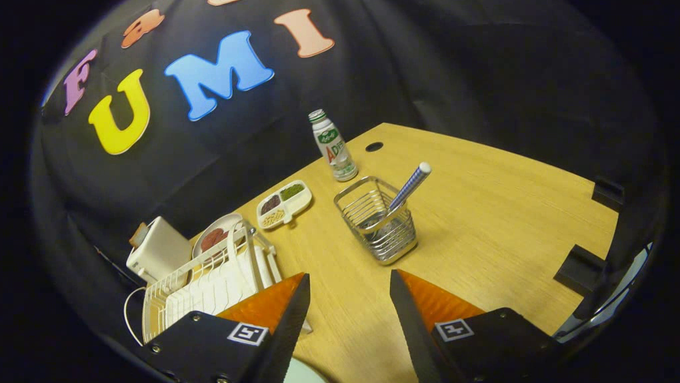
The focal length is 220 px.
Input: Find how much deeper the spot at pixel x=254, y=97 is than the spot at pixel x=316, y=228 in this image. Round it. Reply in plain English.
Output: 27 cm more distance.
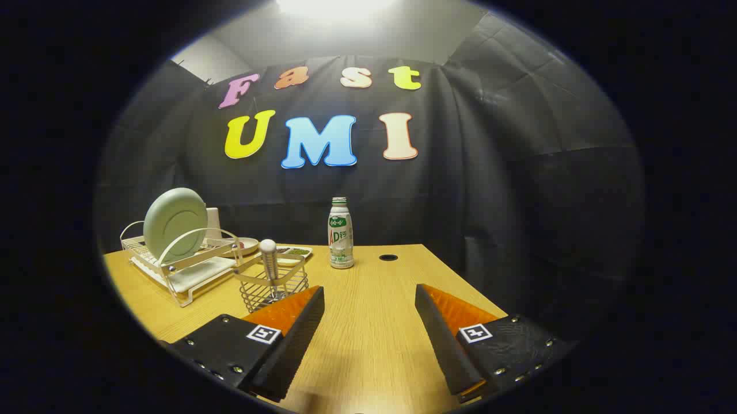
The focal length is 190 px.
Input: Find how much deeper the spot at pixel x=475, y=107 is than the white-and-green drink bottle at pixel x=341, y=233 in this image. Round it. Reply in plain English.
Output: 23 cm more distance.
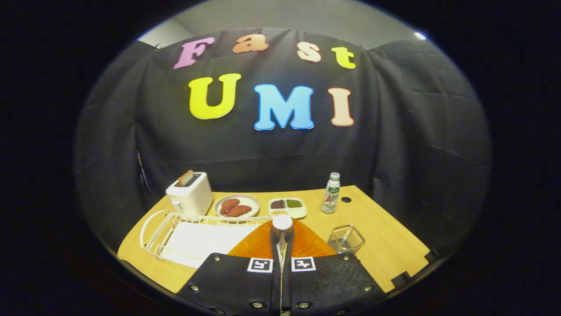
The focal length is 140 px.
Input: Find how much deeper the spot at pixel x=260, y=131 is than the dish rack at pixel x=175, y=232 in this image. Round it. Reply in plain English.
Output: 43 cm more distance.
